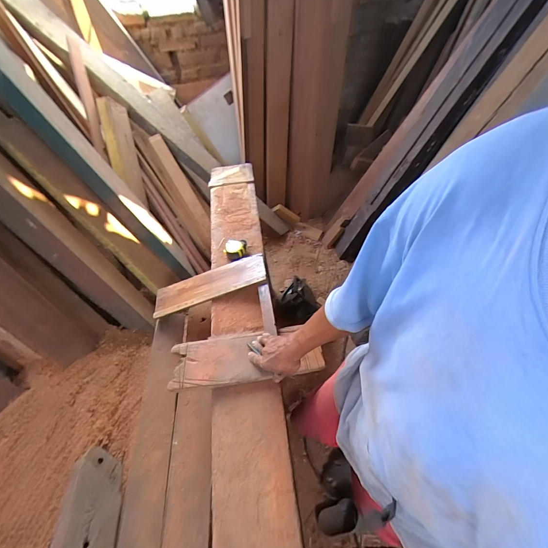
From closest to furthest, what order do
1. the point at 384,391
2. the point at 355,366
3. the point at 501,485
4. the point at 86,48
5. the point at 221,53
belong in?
1. the point at 501,485
2. the point at 384,391
3. the point at 355,366
4. the point at 86,48
5. the point at 221,53

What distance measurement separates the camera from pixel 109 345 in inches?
39.36

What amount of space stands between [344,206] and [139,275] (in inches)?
46.08

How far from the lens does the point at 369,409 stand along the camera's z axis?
425 mm

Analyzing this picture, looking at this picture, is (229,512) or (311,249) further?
(311,249)

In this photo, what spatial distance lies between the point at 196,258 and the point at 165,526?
100.1cm

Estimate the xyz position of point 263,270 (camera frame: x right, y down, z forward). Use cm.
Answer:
(-3.3, -1.1, 90.0)

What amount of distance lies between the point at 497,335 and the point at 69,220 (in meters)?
1.092

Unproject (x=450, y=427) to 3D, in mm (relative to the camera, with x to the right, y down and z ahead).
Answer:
(158, 138, 262)

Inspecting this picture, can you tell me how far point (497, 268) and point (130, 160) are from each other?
1325 millimetres

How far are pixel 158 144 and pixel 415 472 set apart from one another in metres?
1.391

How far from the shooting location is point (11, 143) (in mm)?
775

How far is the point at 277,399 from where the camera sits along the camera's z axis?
728 millimetres

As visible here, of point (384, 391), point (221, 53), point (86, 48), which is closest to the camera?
point (384, 391)

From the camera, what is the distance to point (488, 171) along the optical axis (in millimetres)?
205

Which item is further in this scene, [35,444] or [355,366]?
[35,444]

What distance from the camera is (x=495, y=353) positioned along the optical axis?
0.209 meters

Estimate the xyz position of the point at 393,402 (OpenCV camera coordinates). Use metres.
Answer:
(0.143, 0.155, 0.351)

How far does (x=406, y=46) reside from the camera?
1780 mm

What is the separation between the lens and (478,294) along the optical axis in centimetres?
21.6

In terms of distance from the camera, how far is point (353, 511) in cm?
103.0

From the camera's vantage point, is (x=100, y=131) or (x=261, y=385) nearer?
(x=261, y=385)

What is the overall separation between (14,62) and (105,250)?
554mm
